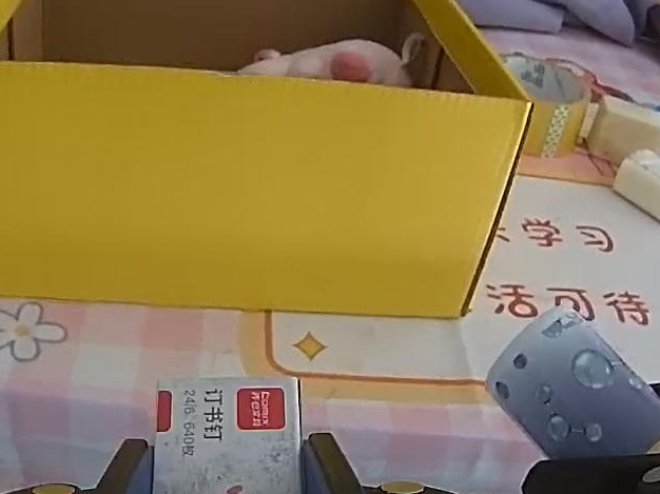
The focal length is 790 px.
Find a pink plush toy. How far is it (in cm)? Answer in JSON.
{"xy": [351, 59], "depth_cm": 40.8}
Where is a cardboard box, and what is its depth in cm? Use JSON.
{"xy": [105, 163], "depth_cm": 30.9}
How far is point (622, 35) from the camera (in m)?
0.73
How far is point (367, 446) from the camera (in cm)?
31.7
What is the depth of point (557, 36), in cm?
72.9
